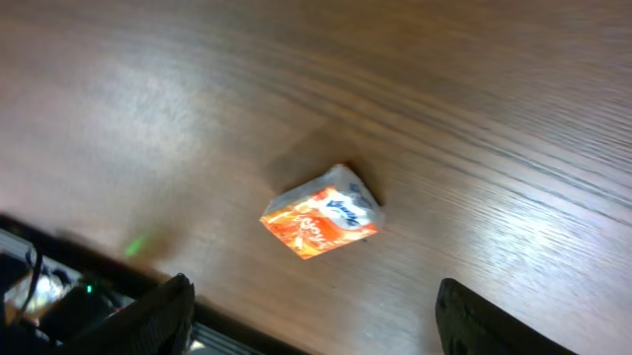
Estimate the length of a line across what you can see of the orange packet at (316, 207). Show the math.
Actual span ≈ 5.1 cm
Edges: (304, 184), (338, 247)
Span in pixels = √((338 - 304)² + (247 - 184)²) = 72 px
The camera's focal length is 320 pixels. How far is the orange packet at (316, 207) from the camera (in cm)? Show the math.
Distance = focal length × actual span / span in pixels = 320 × 5.1 / 72 = 22.7 cm
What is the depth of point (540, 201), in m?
0.192
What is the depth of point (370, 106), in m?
0.194
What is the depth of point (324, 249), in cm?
23.6
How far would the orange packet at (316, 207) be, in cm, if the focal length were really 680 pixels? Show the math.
Distance = focal length × actual span / span in pixels = 680 × 5.1 / 72 = 48.2 cm
